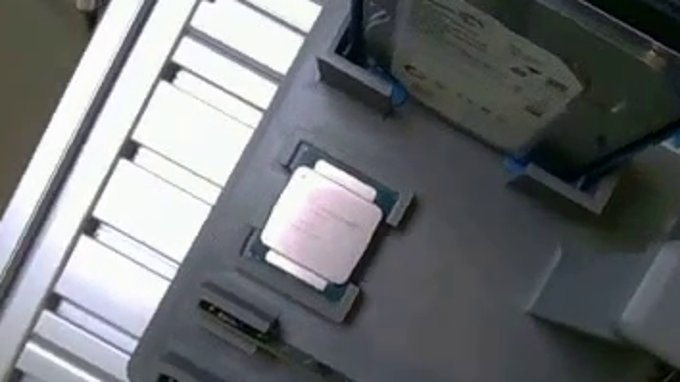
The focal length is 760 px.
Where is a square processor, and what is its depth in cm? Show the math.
Location: (325, 219)
Opposite edges: (294, 275), (349, 176)
Apparent size = sqrt((349 - 294)**2 + (275 - 176)**2) = 113 px
True size ~ 4.8 cm
Depth = focal length * true size / apparent size = 760 * 4.8 / 113 = 32.3 cm
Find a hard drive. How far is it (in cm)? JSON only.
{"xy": [542, 43], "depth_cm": 20.5}
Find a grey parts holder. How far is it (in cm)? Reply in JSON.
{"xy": [433, 334], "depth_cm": 33.6}
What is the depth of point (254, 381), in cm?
34.3
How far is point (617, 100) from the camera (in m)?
0.214
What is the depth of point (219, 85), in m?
0.345
